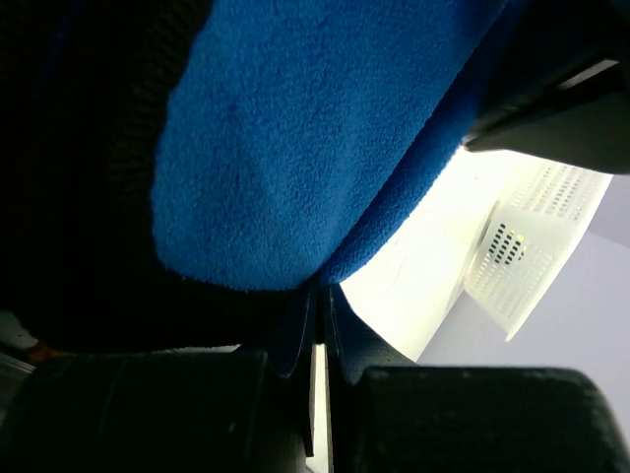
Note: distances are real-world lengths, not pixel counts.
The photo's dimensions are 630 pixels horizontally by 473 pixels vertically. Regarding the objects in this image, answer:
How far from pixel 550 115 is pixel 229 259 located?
99 mm

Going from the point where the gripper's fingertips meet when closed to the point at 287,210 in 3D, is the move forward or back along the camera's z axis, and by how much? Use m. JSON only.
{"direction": "back", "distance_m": 0.038}

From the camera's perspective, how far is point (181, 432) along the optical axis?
1.19 inches

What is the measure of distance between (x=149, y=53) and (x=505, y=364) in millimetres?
772

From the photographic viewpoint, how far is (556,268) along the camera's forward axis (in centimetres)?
47.0

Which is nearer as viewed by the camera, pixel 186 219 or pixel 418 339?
pixel 186 219

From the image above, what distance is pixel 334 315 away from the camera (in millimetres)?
104

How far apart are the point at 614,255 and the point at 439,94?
0.872 meters

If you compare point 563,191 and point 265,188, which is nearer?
point 265,188

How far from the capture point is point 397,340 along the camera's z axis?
0.407 metres

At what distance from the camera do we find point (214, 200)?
0.094m

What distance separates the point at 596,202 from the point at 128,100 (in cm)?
55.2

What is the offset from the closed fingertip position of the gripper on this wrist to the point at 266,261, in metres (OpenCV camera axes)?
(-0.016, -0.012, -0.033)

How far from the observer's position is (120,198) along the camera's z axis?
77mm

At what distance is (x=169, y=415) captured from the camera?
0.101ft

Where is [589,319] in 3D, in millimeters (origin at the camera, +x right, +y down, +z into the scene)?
(503, 145, 723)

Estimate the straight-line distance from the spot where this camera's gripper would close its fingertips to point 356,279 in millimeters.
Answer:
64

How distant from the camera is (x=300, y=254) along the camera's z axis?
0.125 m

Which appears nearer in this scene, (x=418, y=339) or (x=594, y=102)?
(x=594, y=102)

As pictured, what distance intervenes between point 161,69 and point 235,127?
2.1cm

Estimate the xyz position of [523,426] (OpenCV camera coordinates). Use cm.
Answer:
(1.6, 1.5, 3.0)

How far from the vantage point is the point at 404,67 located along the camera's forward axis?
10.9 centimetres

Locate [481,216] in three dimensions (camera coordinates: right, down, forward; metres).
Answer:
(0.195, -0.032, 0.474)

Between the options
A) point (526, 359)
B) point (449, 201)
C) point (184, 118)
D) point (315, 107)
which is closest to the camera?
point (184, 118)

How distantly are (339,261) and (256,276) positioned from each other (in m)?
0.033

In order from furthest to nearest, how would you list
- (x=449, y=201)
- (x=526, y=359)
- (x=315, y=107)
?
(x=526, y=359)
(x=449, y=201)
(x=315, y=107)

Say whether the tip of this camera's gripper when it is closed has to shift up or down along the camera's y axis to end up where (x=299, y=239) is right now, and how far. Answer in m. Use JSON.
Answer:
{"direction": "up", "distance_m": 0.019}
